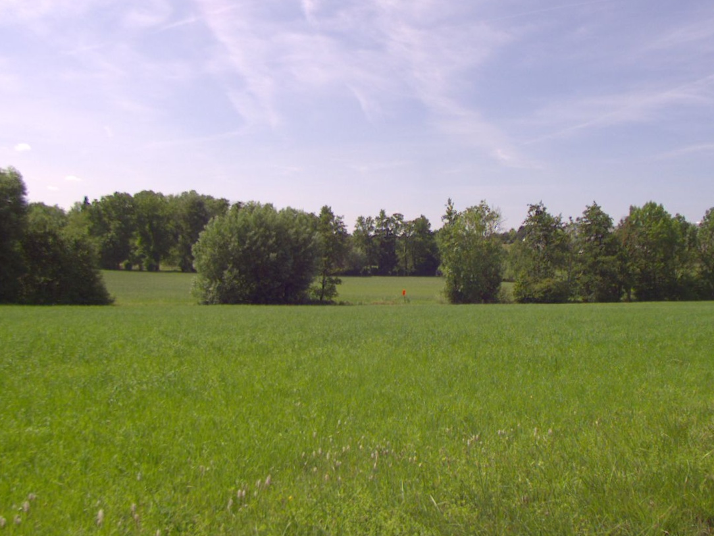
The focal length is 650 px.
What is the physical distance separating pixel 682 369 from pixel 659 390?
337cm

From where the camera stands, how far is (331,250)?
78323 mm

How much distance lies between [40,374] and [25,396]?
8.23 ft

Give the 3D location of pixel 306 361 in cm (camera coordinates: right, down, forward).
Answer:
(-84, 150, 1086)

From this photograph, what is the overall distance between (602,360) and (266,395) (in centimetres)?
738

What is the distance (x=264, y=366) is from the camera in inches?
403

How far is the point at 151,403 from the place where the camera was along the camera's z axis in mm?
7007

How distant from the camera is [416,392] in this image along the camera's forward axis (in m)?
8.10

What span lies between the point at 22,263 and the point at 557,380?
191 ft

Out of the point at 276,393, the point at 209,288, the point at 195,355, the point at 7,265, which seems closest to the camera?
the point at 276,393

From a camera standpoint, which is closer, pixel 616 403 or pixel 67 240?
pixel 616 403

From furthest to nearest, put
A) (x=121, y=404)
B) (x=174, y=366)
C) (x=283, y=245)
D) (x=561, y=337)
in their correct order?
1. (x=283, y=245)
2. (x=561, y=337)
3. (x=174, y=366)
4. (x=121, y=404)

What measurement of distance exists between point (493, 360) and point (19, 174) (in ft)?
182

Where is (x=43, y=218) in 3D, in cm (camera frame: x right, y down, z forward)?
(-2859, -433, 6019)

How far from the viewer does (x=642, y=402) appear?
7868mm

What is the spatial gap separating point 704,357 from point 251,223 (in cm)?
6122

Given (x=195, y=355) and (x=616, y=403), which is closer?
(x=616, y=403)

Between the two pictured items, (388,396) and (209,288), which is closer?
(388,396)

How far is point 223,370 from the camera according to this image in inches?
380

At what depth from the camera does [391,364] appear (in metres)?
10.5

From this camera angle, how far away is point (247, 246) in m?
72.1

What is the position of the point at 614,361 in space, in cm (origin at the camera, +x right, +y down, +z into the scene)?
(489, 170, 1223)

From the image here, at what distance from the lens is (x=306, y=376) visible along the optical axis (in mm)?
8741
